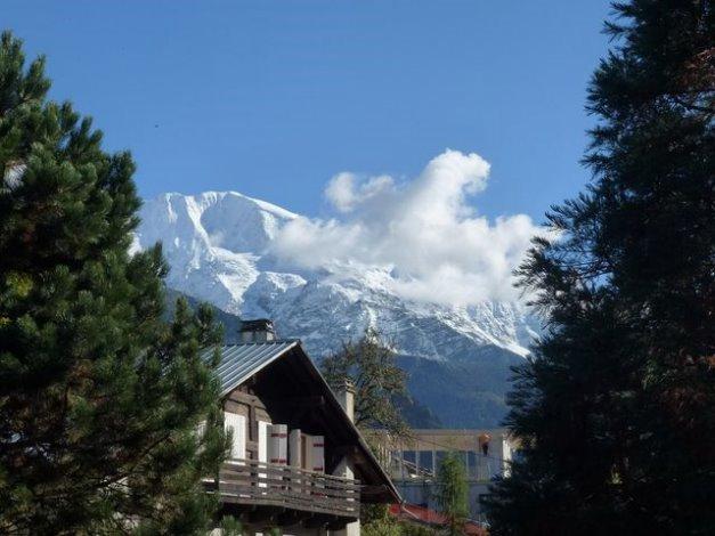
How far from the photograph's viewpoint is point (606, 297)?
62.7 feet

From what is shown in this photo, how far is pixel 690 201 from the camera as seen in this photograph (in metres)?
16.9

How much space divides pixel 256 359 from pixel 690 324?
12.8m

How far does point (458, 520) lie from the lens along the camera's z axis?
48.6 metres

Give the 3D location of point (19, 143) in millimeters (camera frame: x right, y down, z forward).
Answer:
(-3843, -1422, 14062)

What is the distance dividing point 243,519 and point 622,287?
11.2 metres

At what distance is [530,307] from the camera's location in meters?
20.4

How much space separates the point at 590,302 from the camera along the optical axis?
1955cm

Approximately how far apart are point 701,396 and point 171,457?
24.0 ft

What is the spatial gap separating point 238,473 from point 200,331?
9.55 metres

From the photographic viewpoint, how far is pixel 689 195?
1672cm

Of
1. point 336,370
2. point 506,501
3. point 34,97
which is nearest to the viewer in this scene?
point 34,97

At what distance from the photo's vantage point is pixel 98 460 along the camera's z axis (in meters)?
13.2

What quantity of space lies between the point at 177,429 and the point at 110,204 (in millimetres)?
2758

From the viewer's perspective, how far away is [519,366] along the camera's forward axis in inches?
884

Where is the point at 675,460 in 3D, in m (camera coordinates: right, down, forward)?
(4.44, 2.68, 17.25)

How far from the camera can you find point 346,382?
34.1m

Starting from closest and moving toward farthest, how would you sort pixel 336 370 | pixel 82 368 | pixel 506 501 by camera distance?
pixel 82 368, pixel 506 501, pixel 336 370

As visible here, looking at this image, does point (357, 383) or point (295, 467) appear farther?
point (357, 383)

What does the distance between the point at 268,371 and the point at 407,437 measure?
29603 millimetres

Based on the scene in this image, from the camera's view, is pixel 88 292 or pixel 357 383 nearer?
pixel 88 292

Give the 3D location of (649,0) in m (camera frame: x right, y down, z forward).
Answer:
(4.07, -3.73, 17.23)

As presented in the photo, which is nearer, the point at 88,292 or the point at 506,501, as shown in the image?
the point at 88,292
